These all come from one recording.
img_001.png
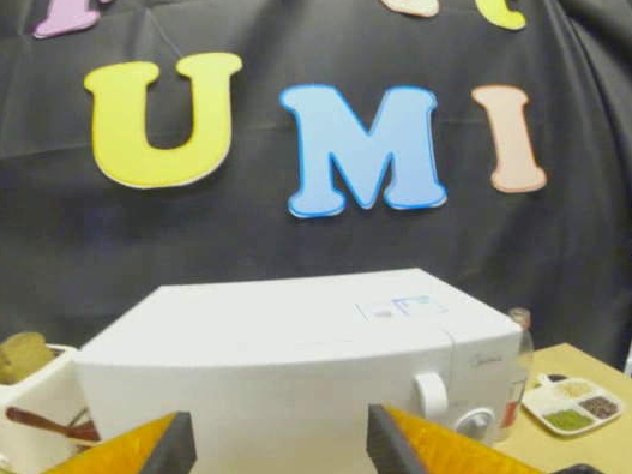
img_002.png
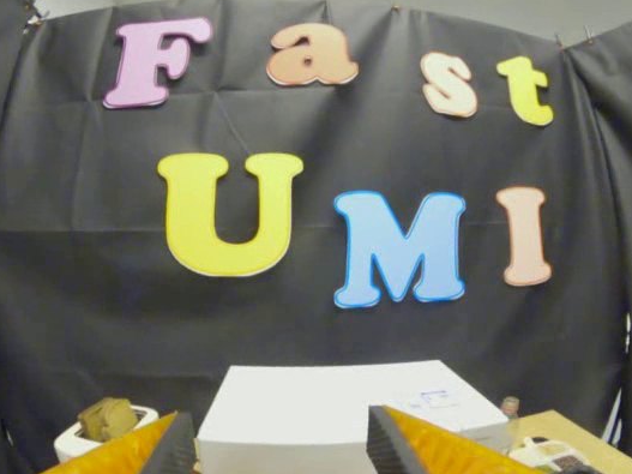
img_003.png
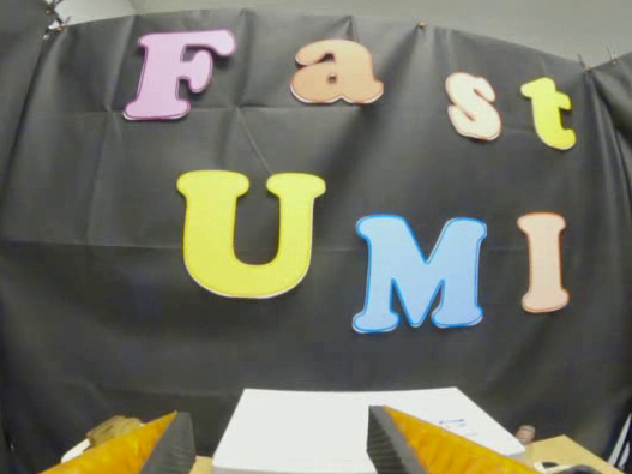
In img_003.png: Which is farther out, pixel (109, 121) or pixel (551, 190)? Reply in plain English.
Farther: pixel (551, 190)
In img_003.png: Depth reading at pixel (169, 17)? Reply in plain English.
Close to 38.7 inches.
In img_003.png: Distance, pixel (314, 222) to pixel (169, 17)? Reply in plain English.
Best guess: 35.4 inches.
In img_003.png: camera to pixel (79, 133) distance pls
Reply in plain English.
Pixel (79, 133) sits about 33.0 inches away.
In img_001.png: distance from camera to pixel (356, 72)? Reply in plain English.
Approximately 31.4 inches.
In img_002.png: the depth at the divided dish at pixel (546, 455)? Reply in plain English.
The depth is 23.5 inches.
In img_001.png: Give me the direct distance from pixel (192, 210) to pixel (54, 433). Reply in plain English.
Approximately 20.7 inches.
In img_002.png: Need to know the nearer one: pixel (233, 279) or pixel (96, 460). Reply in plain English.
Pixel (96, 460) is the nearer one.
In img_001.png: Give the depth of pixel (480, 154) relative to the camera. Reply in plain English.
It's roughly 33.1 inches from the lens.
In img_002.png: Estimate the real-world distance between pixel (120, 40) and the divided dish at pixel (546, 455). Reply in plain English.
Roughly 65.9 inches.
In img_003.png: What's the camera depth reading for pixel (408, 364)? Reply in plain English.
34.2 inches from the camera.
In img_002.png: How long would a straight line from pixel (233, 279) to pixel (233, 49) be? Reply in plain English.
The distance is about 29.0 inches.
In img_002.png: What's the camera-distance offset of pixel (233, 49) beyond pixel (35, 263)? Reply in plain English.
Pixel (233, 49) is farther by 9.0 inches.
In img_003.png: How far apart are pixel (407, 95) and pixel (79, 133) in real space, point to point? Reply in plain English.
The distance is about 35.9 inches.
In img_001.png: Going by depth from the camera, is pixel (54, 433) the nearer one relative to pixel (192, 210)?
Yes.
